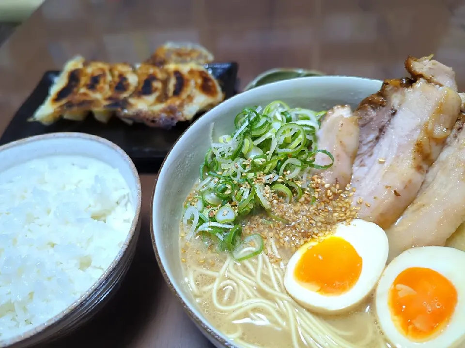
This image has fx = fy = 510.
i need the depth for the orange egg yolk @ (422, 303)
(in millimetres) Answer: 219 millimetres.
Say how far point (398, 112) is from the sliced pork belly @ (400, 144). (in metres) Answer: 0.018 metres.
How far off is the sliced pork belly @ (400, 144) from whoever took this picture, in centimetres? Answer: 25.8 centimetres.
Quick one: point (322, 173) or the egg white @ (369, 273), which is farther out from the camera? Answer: Point (322, 173).
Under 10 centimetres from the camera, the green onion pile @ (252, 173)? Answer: No.
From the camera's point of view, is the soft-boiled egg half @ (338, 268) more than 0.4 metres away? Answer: No.
